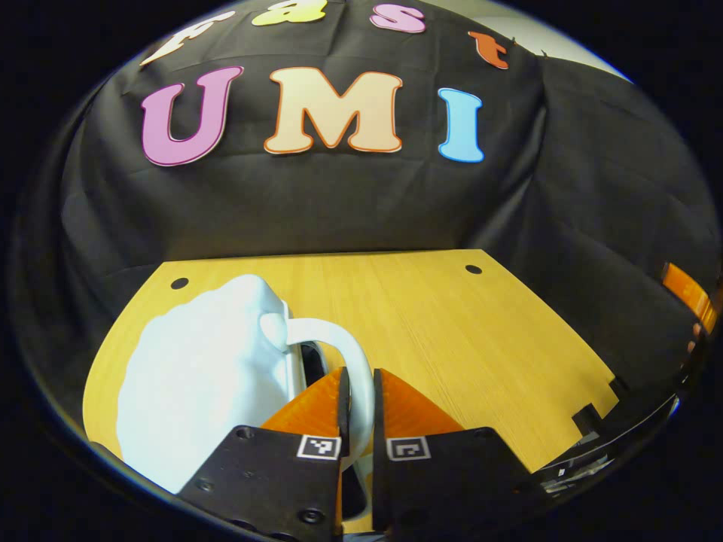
The point at (319,443) vs the wooden table at (471,331): is the first one farther from the camera? Format: JSON
=> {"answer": false}
which is nearer, the point at (335,303) or the point at (340,220)
Format: JSON
=> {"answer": "point at (335,303)"}
Which is farther away in this picture, the point at (268,235) or the point at (251,436)? Format: JSON
=> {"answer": "point at (268,235)"}
What distance is the point at (493,163) from the camera at in cm? Format: JSON
=> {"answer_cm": 61.8}
